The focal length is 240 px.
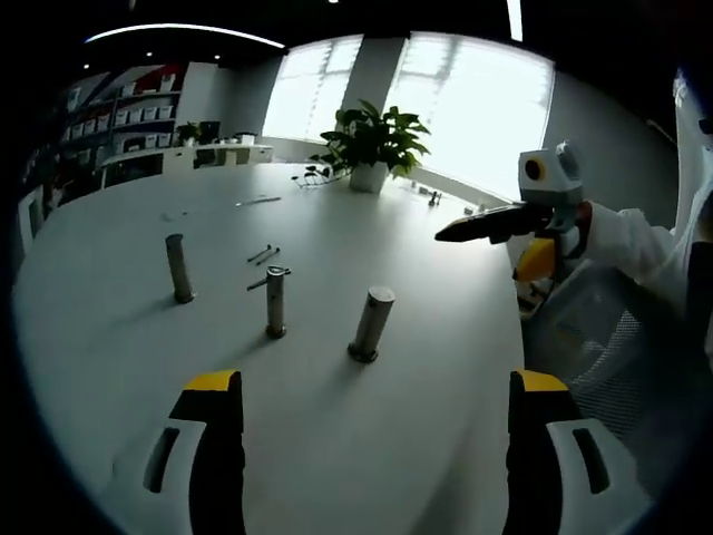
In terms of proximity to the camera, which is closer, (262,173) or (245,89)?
(262,173)

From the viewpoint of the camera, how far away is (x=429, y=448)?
12.9 cm

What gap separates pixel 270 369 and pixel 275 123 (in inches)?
164.48

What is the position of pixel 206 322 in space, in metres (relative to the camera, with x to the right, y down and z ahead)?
(-0.147, 0.045, 0.171)

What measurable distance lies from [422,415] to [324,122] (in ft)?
11.172

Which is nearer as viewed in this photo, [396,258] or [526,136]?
[396,258]

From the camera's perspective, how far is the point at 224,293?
0.687 ft

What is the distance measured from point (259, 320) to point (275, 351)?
0.039m

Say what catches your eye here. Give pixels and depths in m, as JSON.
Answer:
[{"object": "potted plant", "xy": [373, 139], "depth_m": 0.745}]

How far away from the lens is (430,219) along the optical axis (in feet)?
2.421

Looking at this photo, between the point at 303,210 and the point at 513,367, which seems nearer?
the point at 513,367

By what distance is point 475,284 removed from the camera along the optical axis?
0.385m

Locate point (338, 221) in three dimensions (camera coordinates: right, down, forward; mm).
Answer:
(-68, -108, 484)

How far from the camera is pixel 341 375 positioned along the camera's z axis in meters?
0.172

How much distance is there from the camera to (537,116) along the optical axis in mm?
1466

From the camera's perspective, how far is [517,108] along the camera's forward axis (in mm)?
1541

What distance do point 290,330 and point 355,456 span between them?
4.79 inches

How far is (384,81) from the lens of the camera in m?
2.049
